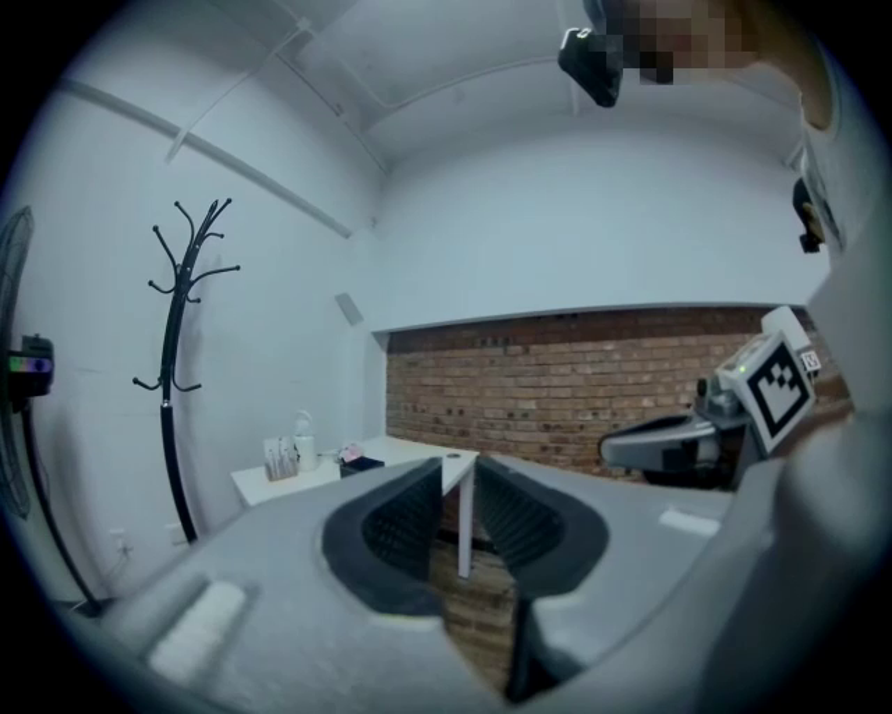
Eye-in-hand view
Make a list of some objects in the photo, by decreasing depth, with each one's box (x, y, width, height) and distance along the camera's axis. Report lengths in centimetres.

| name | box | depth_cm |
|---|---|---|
| white bottle | [294, 410, 24, 61] | 60.5 |
| white tissue box | [263, 438, 35, 43] | 53.3 |
| black box | [340, 456, 45, 22] | 51.4 |

